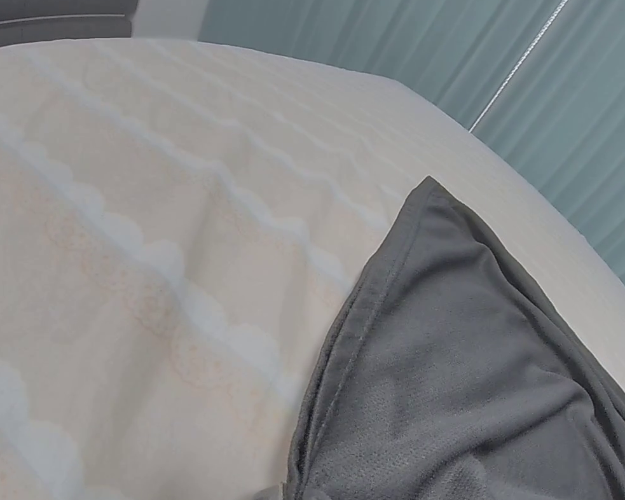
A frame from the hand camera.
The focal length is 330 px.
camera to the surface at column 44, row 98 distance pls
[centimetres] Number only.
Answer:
19.4
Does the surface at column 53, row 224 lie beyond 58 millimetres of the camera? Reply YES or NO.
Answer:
YES
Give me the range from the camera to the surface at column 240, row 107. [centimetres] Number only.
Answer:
30.8
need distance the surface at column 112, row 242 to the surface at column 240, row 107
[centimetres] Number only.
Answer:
22.1
